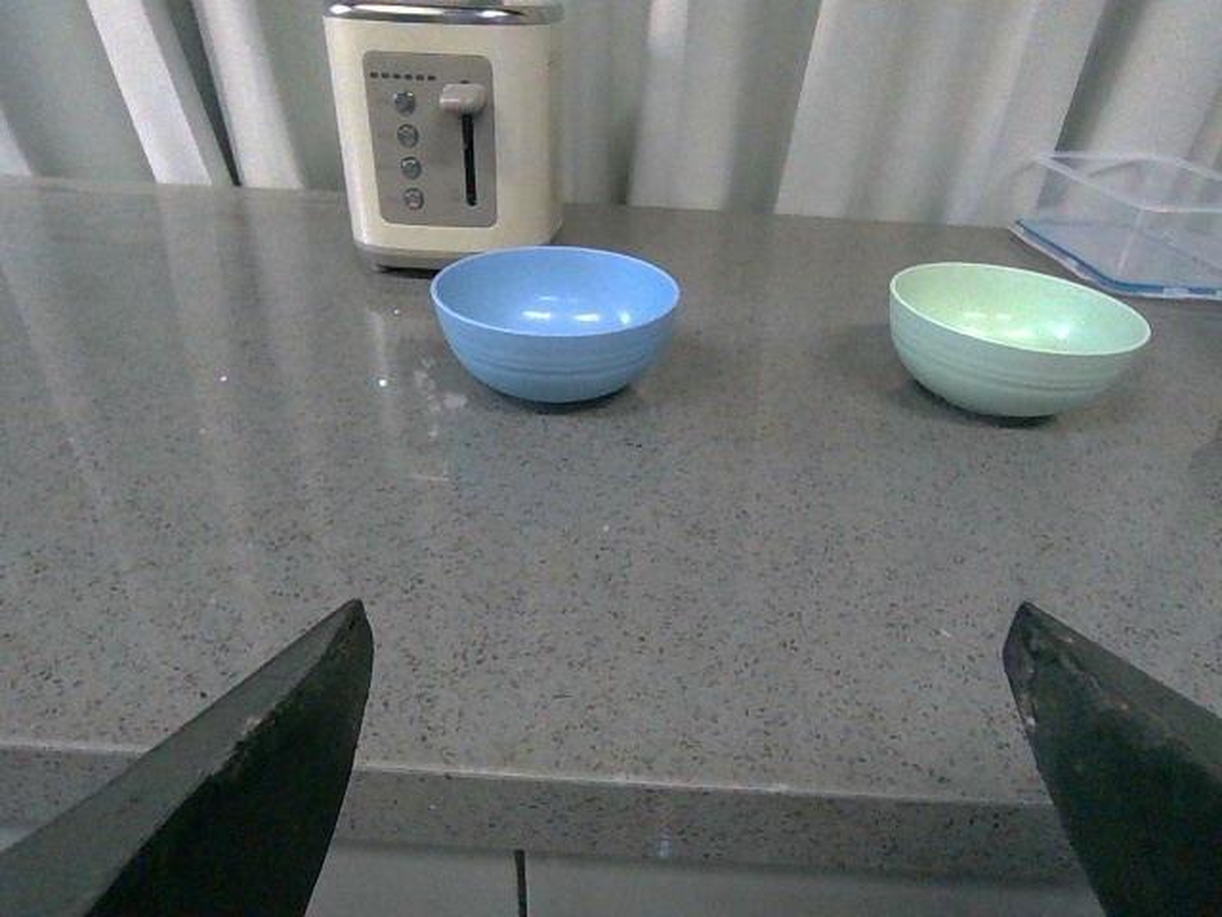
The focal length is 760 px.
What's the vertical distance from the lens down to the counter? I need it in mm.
The camera is 195 mm above the counter.
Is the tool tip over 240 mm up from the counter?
no
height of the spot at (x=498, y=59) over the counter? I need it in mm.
Measured up from the counter, the spot at (x=498, y=59) is at 155 mm.
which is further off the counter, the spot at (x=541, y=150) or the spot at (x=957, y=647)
The one that's higher is the spot at (x=541, y=150).
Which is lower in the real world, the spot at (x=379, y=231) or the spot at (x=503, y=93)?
The one that's lower is the spot at (x=379, y=231).
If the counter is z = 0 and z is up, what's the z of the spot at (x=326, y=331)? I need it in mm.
Measured up from the counter, the spot at (x=326, y=331) is at 0 mm.
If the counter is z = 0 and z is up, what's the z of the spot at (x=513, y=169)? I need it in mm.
Measured up from the counter, the spot at (x=513, y=169) is at 87 mm.
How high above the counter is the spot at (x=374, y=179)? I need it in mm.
Relative to the counter, the height of the spot at (x=374, y=179) is 78 mm.
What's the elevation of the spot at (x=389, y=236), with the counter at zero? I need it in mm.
Relative to the counter, the height of the spot at (x=389, y=236) is 38 mm.
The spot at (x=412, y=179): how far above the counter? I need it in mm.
Relative to the counter, the height of the spot at (x=412, y=179) is 79 mm.
